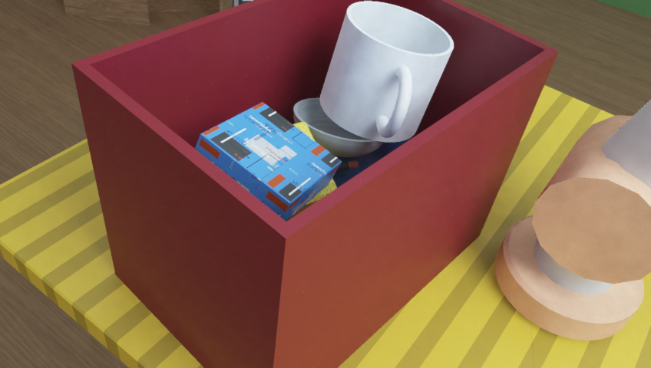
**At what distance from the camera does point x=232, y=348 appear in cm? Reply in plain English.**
41.2 cm.

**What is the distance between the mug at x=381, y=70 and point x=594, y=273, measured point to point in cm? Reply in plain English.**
About 24.2 cm.

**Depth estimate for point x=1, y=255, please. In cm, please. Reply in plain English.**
Around 56.3 cm.

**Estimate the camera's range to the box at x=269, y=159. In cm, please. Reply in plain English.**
I'd say 41.5 cm.

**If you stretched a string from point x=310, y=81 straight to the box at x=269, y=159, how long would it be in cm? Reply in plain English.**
It comes to 18.8 cm.

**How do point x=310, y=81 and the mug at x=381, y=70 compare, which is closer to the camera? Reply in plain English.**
The mug at x=381, y=70 is the nearer one.

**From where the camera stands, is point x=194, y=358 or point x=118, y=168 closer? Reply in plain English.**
Point x=118, y=168, I think.

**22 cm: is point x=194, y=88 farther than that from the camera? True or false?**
true

